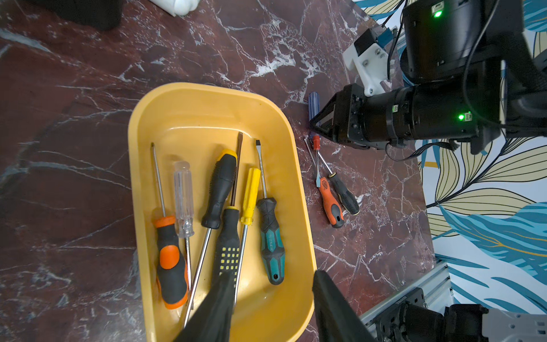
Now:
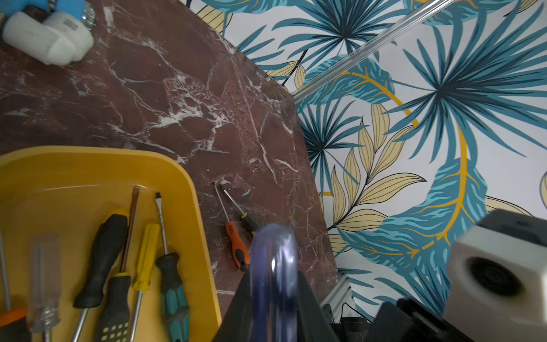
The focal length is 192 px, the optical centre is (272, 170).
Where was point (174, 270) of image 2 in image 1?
[272, 214]
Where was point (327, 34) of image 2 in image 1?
out of view
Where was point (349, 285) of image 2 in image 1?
[449, 275]
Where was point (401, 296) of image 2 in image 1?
[536, 308]
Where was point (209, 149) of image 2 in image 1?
[301, 101]
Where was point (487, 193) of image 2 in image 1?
out of view
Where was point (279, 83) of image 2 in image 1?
[379, 23]
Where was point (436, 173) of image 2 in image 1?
out of view
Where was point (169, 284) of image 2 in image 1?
[268, 225]
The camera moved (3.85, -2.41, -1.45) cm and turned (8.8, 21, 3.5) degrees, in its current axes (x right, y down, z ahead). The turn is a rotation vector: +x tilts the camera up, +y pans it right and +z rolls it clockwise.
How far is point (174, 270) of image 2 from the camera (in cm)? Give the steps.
Match in image 1: (272, 214)
Lens distortion: small, but non-square pixels can throw off triangulation
Depth ~ 23.6 cm
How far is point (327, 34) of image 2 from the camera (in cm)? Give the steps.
Match in image 1: out of view, so can't triangulate
Depth ~ 65.9 cm
